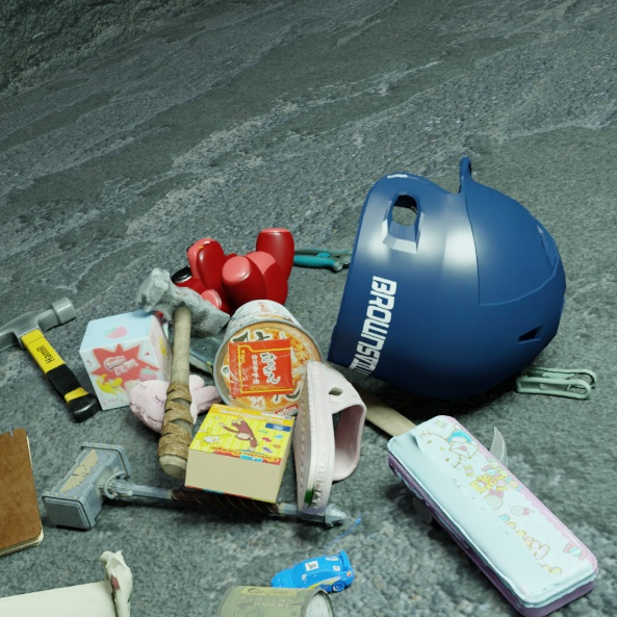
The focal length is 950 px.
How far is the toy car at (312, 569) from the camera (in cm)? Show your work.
Opposite edges: (271, 586), (352, 565)
Real size ≈ 7.3 cm
Size in pixels = √((352 − 271)² + (586 − 565)²) = 84 px
Distance from the camera = focal length × real size ÷ size in pixels = 950 × 7.3 ÷ 84 = 82.6 cm
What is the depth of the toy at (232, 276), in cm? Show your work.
Opposite edges: (171, 279), (293, 261)
Real size ≈ 16.9 cm
Size in pixels = √((293 − 171)² + (279 − 261)²) = 123 px
Distance from the camera = focal length × real size ÷ size in pixels = 950 × 16.9 ÷ 123 = 130.5 cm
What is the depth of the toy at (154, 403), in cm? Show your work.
Opposite edges: (131, 410), (217, 389)
Real size ≈ 10.5 cm
Size in pixels = √((217 − 131)² + (410 − 389)²) = 89 px
Distance from the camera = focal length × real size ÷ size in pixels = 950 × 10.5 ÷ 89 = 112.1 cm
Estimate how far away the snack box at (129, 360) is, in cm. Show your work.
Opposite edges: (125, 313), (125, 406)
Real size ≈ 11.9 cm
Size in pixels = 406 − 313 = 93 px
Distance from the camera = focal length × real size ÷ size in pixels = 950 × 11.9 ÷ 93 = 121.6 cm
